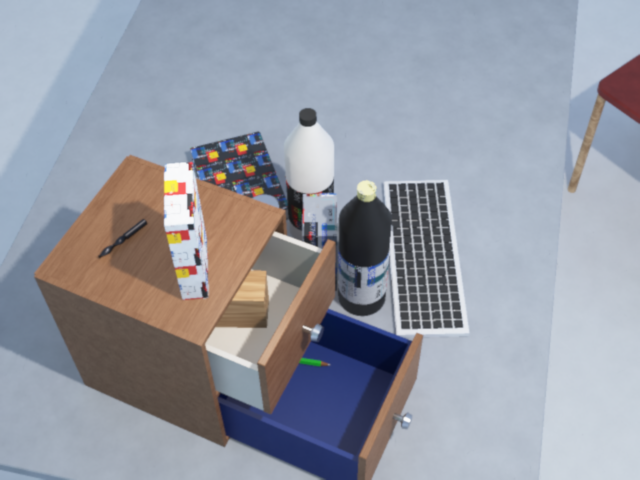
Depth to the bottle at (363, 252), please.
1.49 m.
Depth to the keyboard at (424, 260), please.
1.71 m.
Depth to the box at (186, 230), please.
1.15 m.
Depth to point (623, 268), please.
2.77 m.
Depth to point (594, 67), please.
3.31 m.
